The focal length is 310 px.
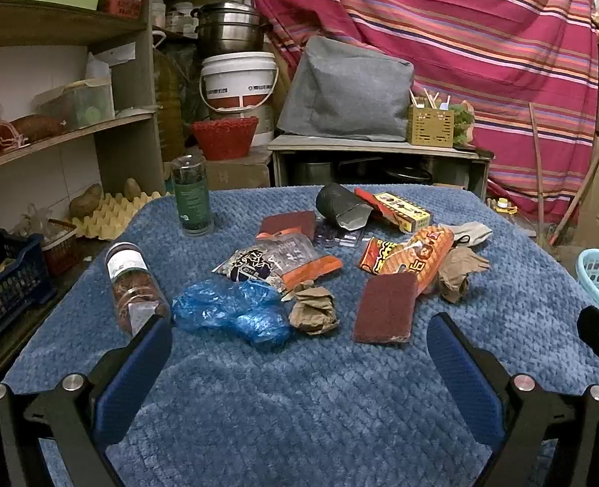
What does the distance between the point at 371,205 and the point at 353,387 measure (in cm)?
29.9

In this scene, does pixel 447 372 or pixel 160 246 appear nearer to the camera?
pixel 447 372

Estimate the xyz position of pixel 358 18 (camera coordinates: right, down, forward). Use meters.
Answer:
(0.251, -0.942, 1.049)

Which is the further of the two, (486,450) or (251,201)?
(251,201)

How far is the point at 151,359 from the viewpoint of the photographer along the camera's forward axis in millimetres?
90

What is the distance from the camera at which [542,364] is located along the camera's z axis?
21.3 centimetres

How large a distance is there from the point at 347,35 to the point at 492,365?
1.331 metres

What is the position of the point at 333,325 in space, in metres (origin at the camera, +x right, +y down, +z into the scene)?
(0.031, 0.075, 0.281)

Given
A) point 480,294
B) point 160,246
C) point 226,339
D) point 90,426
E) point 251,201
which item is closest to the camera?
point 90,426

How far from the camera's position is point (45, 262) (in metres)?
0.462

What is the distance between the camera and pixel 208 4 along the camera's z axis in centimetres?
88.7

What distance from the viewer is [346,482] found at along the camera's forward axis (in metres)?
0.157

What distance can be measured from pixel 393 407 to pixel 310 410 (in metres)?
0.063

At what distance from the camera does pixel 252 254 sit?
40.5cm

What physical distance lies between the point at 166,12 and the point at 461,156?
129.5 centimetres

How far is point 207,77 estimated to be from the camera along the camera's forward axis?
1037 mm

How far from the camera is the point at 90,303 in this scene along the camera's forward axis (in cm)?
32.4

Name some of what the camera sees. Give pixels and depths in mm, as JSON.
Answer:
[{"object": "green bottle", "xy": [192, 196], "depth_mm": 456}, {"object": "jar", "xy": [133, 284], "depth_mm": 296}, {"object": "worktop", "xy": [297, 439], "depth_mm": 190}, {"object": "orange snack wrapper", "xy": [408, 257], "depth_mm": 345}, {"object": "crumpled blue plastic bag", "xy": [232, 311], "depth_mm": 277}, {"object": "brown paper wad", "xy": [312, 310], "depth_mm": 283}]
